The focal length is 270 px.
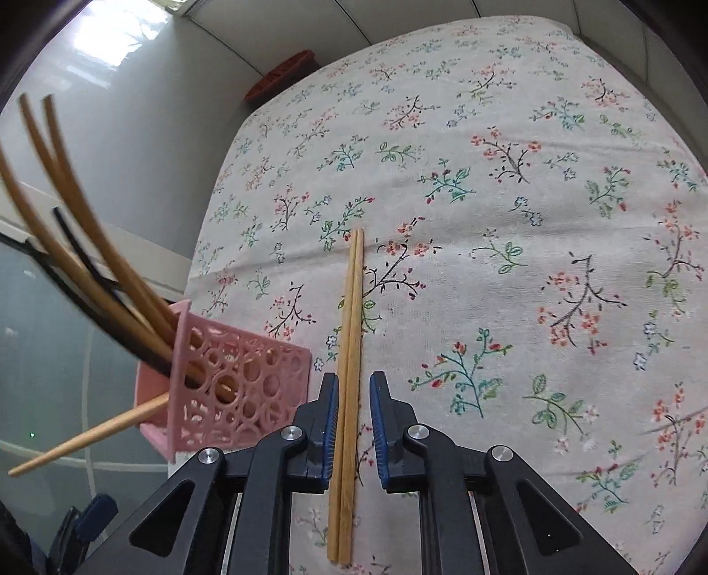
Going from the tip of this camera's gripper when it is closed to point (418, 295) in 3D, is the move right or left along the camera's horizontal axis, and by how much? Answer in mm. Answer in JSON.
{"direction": "right", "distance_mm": 36}

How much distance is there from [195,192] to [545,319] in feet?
2.200

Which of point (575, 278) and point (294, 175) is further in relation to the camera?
point (294, 175)

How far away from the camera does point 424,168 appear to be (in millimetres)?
178

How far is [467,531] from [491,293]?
0.397 feet

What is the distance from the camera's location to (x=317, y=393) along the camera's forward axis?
0.583 feet

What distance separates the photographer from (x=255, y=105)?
1.987ft

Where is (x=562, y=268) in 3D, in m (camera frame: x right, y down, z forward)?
(0.112, -0.023, 0.115)

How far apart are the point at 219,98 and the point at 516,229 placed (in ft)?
2.830

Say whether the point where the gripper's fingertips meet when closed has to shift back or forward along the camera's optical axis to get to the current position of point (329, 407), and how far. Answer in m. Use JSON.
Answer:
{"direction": "back", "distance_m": 0.033}

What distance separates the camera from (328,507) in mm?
147

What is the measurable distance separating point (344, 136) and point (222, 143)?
21.84 inches

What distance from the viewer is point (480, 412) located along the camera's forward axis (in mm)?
122

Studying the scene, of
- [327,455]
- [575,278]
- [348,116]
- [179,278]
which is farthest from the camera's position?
[179,278]

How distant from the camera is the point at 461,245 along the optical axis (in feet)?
0.501

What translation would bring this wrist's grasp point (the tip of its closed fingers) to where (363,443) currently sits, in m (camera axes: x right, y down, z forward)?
(0.004, 0.043, 0.020)

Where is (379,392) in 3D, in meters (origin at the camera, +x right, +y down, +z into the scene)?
(0.009, 0.032, 0.104)

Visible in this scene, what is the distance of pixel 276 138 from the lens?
1.013ft

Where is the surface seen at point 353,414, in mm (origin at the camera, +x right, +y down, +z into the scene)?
(-1, 62, 156)

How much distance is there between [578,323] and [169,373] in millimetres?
199

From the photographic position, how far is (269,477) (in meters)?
0.059

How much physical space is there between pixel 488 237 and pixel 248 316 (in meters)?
0.207

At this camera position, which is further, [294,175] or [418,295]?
[294,175]

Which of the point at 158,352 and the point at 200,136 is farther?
the point at 200,136

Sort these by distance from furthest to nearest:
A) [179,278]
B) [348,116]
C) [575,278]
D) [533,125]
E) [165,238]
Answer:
[165,238], [179,278], [348,116], [533,125], [575,278]

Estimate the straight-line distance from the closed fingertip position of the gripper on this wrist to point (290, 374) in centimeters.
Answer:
5.9

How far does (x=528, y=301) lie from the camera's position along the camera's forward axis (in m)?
0.123
